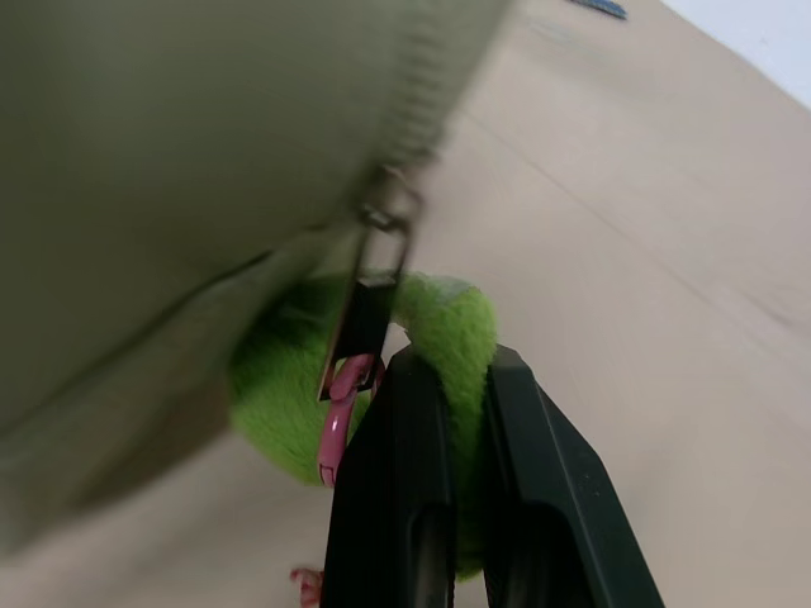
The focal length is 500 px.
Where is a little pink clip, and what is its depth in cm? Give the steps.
Position in the image: (359, 366)
Edges: (318, 468), (368, 354)
Apparent size = √((368 - 318)² + (468 - 354)²) = 124 px
Real size ≈ 2.3 cm
Depth = focal length × real size / apparent size = 500 × 2.3 / 124 = 9.3 cm
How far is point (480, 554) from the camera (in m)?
0.067
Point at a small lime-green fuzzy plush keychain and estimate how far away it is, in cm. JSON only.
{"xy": [446, 317], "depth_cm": 7.6}
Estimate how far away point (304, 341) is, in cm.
9.8
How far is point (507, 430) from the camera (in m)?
0.065
